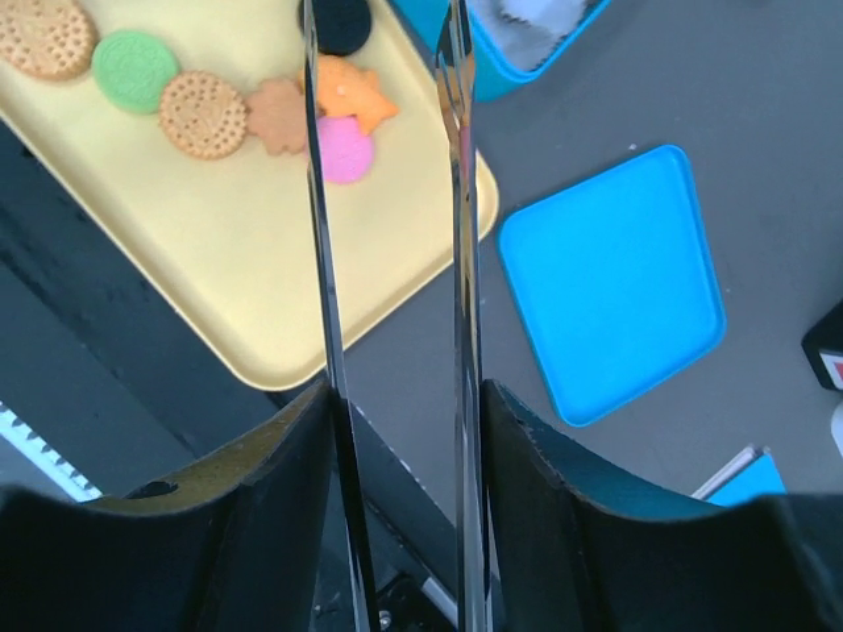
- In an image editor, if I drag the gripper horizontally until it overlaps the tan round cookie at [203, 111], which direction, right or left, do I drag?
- Left.
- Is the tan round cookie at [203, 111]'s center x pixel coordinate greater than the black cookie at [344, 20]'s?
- No.
